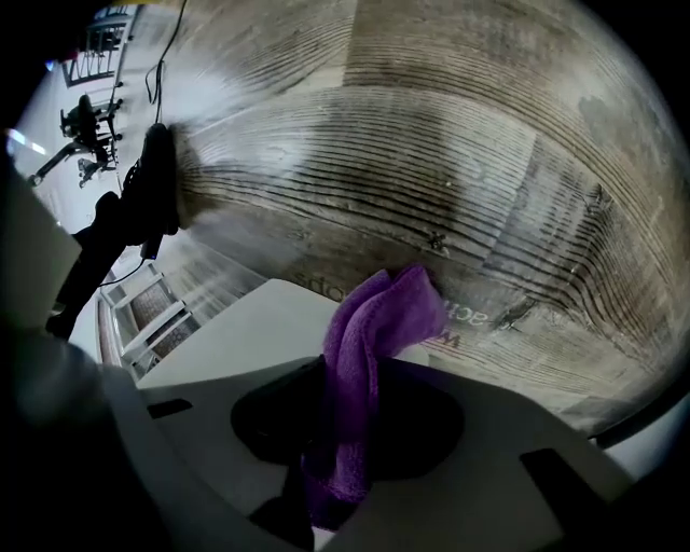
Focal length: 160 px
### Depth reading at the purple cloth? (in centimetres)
8.5 cm from the camera.

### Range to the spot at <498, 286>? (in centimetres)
About 9.4 cm.

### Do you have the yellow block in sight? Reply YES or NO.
NO

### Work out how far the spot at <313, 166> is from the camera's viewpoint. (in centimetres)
It's roughly 10.7 cm from the lens.

